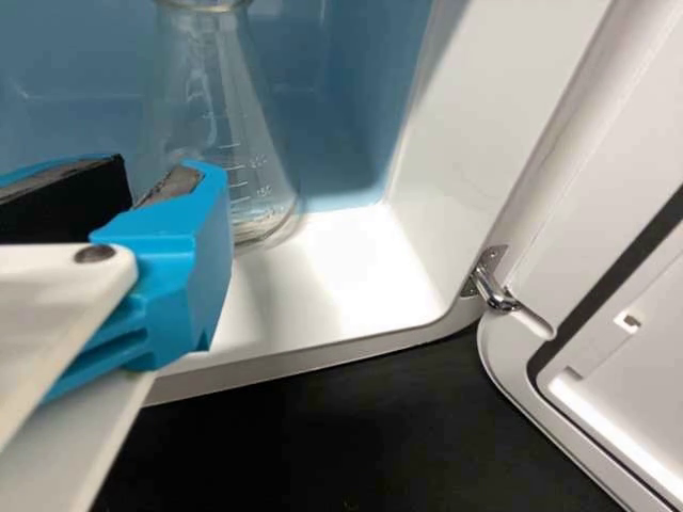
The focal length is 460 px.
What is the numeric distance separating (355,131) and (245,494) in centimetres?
20.5

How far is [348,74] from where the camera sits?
28.5 centimetres

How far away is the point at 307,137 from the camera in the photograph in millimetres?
298

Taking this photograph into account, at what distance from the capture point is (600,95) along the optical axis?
13.7cm

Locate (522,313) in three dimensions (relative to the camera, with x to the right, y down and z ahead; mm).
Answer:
(77, 23, 194)

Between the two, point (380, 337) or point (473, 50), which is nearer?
point (473, 50)

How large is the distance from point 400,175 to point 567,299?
0.338ft

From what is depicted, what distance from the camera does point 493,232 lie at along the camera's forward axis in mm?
180

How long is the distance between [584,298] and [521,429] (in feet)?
0.263

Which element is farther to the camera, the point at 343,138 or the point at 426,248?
the point at 343,138

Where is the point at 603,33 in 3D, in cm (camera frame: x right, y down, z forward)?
(7.1, -6.0, 12.5)

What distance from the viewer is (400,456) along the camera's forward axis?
7.87 inches

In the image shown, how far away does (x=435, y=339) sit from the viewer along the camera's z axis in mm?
240

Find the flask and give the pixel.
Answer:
[220,129]

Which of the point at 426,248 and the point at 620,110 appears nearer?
the point at 620,110

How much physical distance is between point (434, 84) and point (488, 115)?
0.039 meters

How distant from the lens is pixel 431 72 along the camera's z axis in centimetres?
19.9

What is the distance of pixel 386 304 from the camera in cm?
22.1
